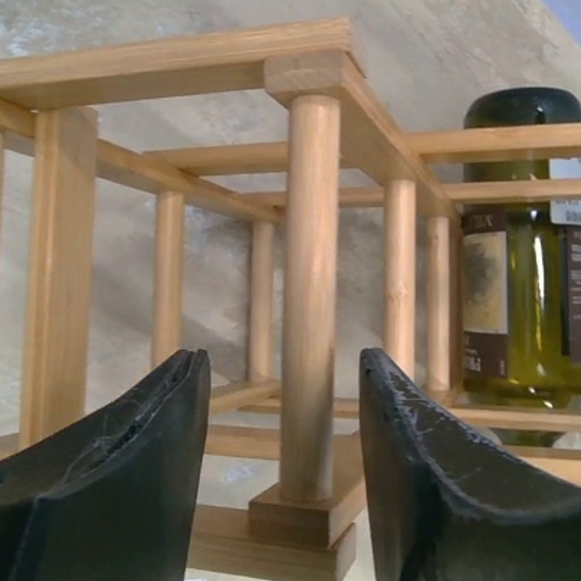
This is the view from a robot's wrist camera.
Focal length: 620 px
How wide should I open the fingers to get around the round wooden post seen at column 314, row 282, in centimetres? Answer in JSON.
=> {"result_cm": 1.2}
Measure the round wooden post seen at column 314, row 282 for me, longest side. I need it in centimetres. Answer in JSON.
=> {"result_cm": 9.5}
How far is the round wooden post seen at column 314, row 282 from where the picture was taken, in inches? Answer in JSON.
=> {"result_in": 5.7}
